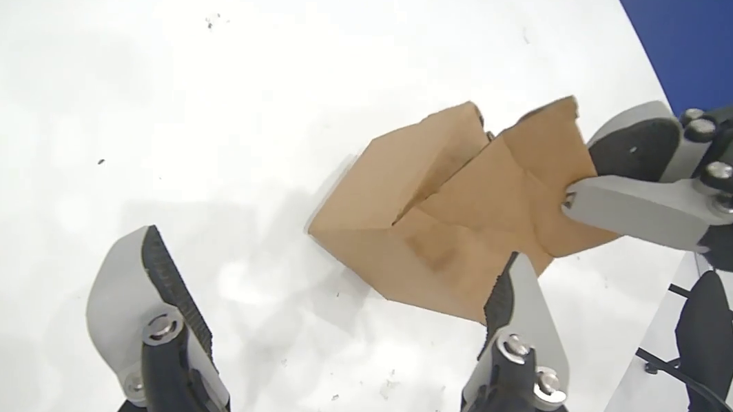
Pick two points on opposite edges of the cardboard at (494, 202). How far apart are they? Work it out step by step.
Actual size ~ 12.9 cm
Opposite edges: (346, 265), (591, 162)
Size in the image = sqrt((591 - 346)**2 + (265 - 162)**2) = 266 px
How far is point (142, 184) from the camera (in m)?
0.179
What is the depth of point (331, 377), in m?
0.209
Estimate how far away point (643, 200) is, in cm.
11.3
